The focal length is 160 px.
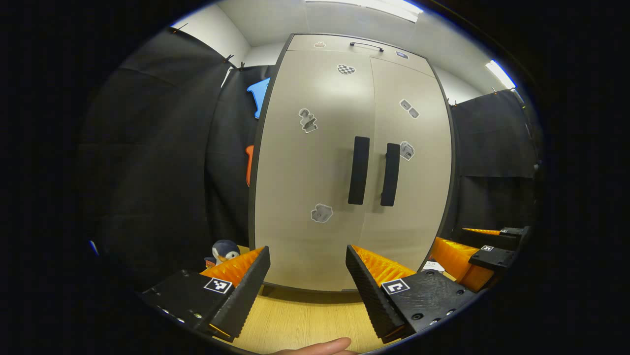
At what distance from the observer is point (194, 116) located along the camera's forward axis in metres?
0.67

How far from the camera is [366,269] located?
0.10m

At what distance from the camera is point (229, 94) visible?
90.9 cm

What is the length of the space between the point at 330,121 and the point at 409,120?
214 mm

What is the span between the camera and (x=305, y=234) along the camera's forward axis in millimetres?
351

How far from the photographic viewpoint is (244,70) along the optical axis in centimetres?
94.3

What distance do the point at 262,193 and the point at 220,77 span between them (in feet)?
3.84

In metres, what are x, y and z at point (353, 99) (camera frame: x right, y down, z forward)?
(0.098, -0.226, 0.332)

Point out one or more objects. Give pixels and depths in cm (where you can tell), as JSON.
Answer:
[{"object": "wooden table", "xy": [305, 316]}, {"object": "plush penguin", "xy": [224, 252], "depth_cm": 43.2}, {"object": "beige shoe cabinet", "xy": [315, 162], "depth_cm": 34.3}]

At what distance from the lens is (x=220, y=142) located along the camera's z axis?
0.89m

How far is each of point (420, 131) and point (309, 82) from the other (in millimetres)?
326

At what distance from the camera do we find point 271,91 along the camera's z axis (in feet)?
1.13

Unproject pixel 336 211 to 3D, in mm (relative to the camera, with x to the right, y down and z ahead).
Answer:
(52, 81, 346)

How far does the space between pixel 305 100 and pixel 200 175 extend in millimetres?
836

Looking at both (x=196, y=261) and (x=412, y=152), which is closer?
(x=412, y=152)

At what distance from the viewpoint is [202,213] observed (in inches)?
31.40
